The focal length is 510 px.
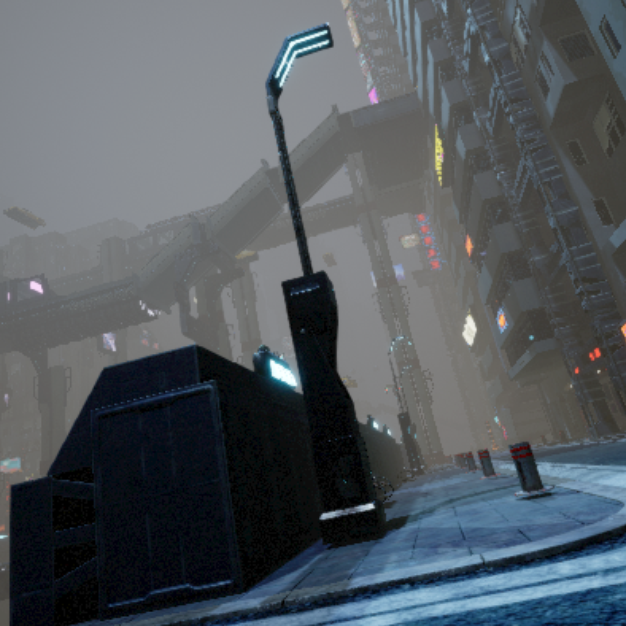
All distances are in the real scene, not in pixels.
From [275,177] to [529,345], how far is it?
959 inches

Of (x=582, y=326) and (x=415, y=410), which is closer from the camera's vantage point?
(x=582, y=326)

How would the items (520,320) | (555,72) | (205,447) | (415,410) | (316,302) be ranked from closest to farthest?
(205,447), (316,302), (555,72), (520,320), (415,410)

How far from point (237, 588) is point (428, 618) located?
2.11 metres

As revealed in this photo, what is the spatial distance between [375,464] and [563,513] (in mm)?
10304

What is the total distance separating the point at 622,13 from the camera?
14.3 metres

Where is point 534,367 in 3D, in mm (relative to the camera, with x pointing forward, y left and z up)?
(28059, -12404, -3008)

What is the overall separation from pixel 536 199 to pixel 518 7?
28.7 feet

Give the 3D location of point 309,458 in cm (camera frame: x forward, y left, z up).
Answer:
(692, 4, -194)

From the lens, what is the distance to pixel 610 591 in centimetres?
206

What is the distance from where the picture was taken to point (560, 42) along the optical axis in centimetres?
1992

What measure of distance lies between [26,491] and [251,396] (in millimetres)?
2098

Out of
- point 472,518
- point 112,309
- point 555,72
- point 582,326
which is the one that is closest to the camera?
point 472,518

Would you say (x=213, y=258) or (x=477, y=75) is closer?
(x=477, y=75)

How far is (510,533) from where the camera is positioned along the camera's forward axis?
388 cm

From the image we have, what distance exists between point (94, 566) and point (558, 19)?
2413 cm

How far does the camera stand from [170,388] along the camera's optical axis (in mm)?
4495

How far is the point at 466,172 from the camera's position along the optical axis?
1104 inches

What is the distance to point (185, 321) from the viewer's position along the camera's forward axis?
1489 inches

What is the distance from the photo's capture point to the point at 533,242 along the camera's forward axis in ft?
75.4

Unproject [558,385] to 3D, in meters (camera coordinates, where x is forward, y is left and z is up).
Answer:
(31.58, -15.47, -4.49)

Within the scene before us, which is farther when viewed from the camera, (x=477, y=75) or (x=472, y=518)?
(x=477, y=75)

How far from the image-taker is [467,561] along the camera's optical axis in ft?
10.2
